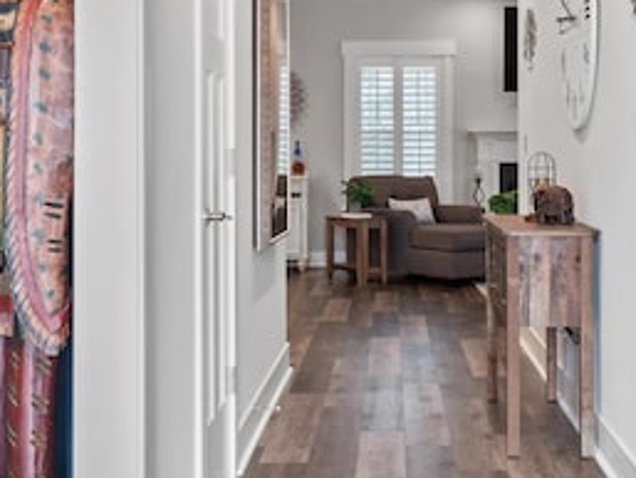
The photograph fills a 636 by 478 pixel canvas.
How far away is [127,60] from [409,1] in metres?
8.73

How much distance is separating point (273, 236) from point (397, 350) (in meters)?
1.69

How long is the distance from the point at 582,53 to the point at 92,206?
8.48ft

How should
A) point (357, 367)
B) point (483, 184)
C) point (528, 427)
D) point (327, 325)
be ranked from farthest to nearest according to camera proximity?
point (483, 184)
point (327, 325)
point (357, 367)
point (528, 427)

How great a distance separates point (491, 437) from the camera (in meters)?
4.33

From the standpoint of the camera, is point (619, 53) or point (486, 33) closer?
point (619, 53)

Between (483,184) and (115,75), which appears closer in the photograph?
(115,75)

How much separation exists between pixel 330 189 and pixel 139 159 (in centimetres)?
848

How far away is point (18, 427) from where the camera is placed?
8.58 feet

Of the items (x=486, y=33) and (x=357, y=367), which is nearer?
(x=357, y=367)

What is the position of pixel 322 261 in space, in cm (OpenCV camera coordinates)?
(6, 21, 1075)

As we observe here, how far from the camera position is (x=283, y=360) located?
17.6 ft

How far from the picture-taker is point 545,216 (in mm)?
4368

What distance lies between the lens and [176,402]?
2876mm

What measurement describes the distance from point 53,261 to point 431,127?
334 inches

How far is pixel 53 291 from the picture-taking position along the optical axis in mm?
2496

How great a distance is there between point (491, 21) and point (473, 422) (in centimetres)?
686

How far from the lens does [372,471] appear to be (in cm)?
388

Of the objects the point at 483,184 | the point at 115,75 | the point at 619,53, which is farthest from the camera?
the point at 483,184

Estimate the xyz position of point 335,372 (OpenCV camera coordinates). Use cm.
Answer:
(9, 67, 560)

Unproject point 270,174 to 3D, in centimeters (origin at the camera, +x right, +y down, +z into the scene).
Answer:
(-20, -27, 457)

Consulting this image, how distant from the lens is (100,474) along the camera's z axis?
2.40 m

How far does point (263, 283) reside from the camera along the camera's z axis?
182 inches
